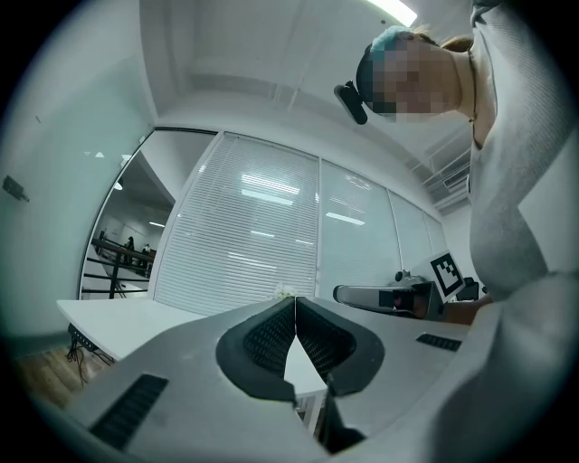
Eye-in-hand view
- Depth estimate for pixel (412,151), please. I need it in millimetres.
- Depth: 1921 millimetres.
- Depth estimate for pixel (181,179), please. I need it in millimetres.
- Depth: 2041 millimetres.
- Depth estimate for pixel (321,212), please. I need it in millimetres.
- Depth: 1168 millimetres.
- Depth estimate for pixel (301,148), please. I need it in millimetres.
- Depth: 1363 millimetres.
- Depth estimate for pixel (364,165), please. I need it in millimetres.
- Depth: 1690 millimetres.
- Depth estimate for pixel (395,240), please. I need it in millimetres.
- Depth: 1389 millimetres.
